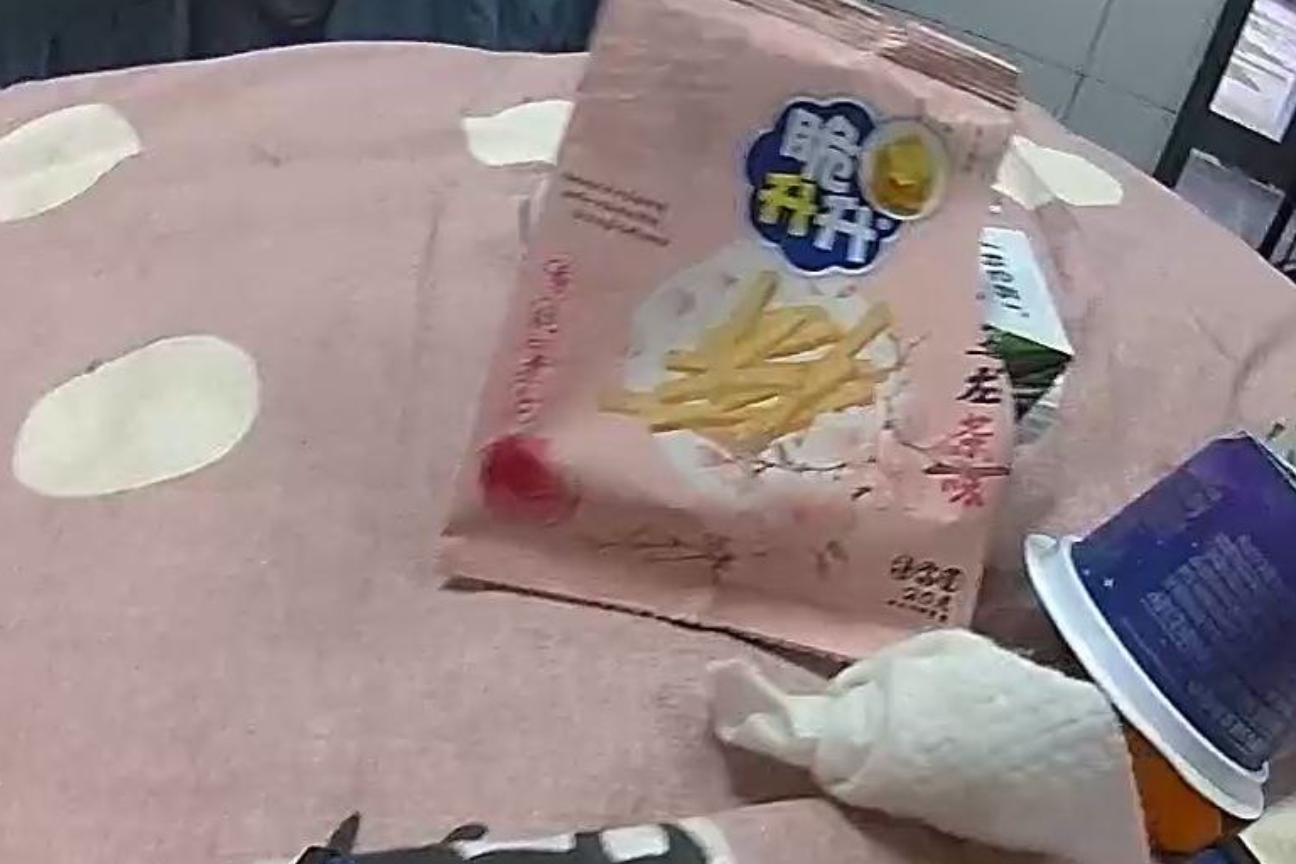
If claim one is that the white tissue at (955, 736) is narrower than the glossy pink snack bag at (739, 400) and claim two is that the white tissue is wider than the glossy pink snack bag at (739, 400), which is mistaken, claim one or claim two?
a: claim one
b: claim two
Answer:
b
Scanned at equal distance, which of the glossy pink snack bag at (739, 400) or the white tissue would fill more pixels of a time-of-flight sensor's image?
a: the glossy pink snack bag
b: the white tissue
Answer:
a
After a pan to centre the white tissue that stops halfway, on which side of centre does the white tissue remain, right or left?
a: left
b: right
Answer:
b
